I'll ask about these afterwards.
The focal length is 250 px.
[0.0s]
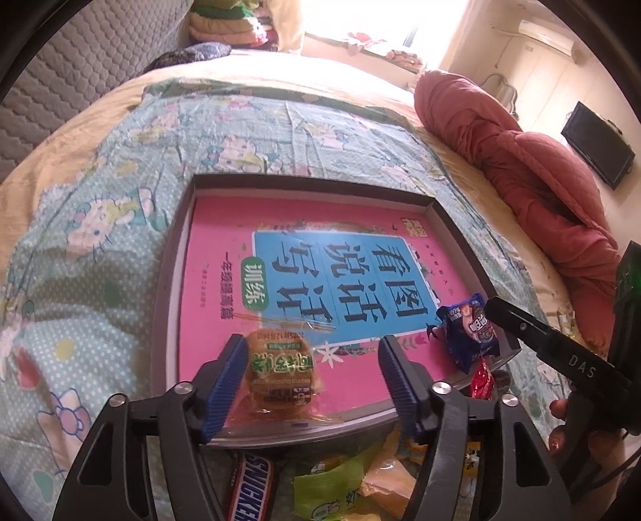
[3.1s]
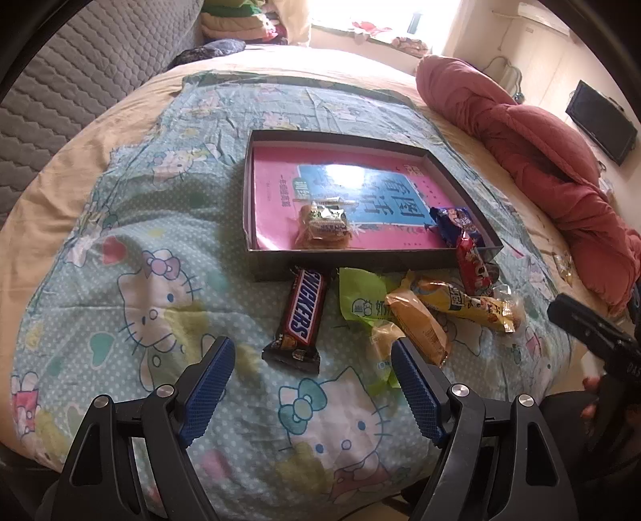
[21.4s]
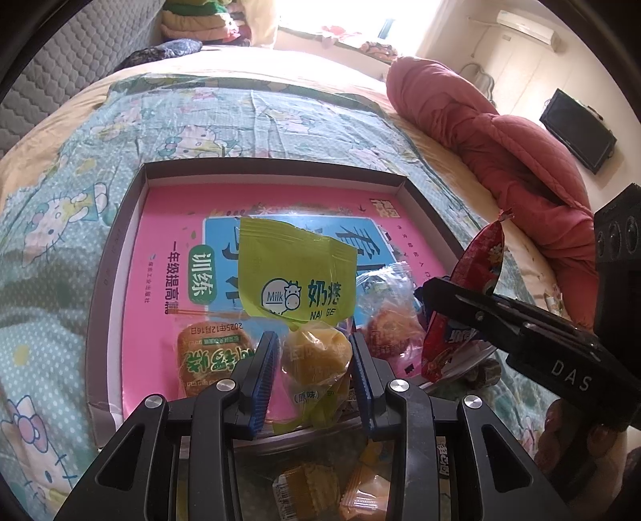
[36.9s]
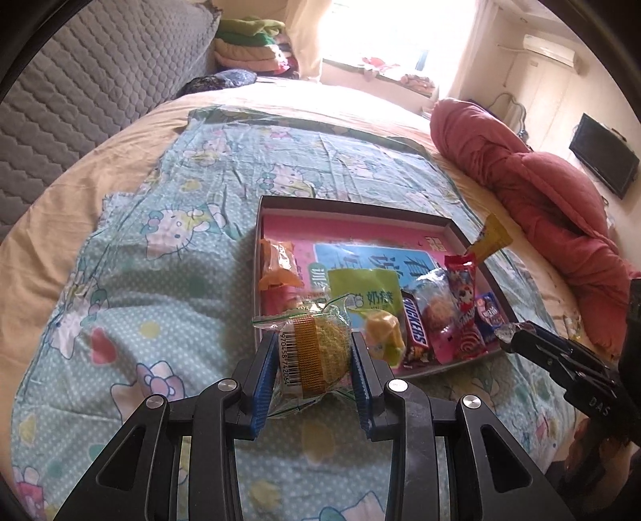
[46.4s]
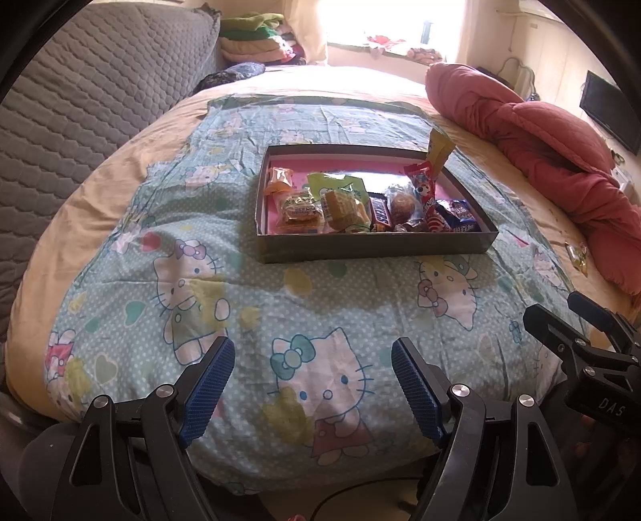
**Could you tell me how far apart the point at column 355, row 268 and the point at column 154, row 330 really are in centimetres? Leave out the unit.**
21

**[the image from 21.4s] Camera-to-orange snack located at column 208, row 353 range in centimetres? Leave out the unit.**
11

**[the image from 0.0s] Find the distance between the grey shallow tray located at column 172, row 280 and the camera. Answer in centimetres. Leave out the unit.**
16

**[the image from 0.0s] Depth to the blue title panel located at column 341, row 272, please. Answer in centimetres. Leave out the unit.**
22

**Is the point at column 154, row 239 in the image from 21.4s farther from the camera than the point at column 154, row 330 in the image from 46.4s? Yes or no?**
No

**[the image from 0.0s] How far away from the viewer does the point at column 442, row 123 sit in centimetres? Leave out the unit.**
59

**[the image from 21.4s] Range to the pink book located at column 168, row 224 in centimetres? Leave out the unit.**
17

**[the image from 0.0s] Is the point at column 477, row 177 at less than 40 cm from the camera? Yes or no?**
No

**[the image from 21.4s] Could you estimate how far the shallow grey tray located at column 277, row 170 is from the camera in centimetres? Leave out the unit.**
23

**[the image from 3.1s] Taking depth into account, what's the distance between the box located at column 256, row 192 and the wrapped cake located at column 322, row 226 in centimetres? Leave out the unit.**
10

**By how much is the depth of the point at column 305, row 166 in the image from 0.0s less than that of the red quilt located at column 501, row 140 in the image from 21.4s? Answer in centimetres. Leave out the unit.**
14

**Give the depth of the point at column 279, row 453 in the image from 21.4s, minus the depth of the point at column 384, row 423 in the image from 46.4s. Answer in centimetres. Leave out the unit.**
-5

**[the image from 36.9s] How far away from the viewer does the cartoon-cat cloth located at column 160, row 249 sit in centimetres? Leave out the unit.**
22

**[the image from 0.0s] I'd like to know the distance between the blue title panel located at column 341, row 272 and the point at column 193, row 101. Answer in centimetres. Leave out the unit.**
47

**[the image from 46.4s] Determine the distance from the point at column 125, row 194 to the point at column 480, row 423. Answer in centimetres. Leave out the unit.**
48

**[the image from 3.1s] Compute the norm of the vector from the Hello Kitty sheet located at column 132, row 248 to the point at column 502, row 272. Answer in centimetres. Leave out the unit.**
42

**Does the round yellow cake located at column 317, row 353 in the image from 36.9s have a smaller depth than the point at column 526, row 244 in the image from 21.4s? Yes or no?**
Yes

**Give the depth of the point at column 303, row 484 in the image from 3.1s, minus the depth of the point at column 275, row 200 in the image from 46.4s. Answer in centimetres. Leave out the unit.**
-17

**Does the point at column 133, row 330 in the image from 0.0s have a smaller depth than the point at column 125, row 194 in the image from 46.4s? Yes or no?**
Yes

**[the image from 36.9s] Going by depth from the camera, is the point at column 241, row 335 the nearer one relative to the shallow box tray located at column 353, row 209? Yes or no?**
Yes

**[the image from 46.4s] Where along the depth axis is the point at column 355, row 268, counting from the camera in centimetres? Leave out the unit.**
25

